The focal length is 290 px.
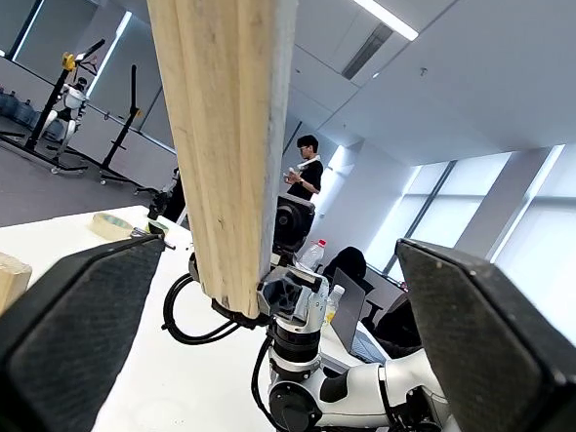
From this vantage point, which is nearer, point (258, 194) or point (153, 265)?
point (153, 265)

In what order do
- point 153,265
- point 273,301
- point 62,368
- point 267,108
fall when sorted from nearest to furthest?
point 62,368, point 153,265, point 267,108, point 273,301

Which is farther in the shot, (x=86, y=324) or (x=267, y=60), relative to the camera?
(x=267, y=60)

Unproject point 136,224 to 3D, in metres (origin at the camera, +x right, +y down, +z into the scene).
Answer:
(-0.549, 0.033, 1.070)

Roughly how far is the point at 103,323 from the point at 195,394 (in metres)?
0.514

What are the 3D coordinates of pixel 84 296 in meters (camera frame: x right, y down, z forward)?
(-0.043, 0.017, 0.061)

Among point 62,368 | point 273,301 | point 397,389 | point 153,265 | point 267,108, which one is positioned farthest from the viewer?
point 397,389

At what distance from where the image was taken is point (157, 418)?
0.406m

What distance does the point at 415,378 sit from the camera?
352mm

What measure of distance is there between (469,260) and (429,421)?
0.370 meters

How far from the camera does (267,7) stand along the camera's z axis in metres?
0.099

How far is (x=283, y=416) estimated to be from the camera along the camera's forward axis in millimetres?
358

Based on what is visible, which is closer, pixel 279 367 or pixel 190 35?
pixel 190 35

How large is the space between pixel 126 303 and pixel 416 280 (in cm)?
8.1

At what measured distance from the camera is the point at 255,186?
0.147 meters

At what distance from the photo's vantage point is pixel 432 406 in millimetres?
334

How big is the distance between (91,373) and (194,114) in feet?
0.342

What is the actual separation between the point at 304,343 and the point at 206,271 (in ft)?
0.666

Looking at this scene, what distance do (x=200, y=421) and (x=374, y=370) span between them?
27.6 cm

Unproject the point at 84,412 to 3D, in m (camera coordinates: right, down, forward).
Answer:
(-0.042, 0.041, 0.059)

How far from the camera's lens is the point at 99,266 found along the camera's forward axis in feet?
0.219

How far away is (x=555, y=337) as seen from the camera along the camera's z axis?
4.9cm

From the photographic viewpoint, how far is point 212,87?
0.120m
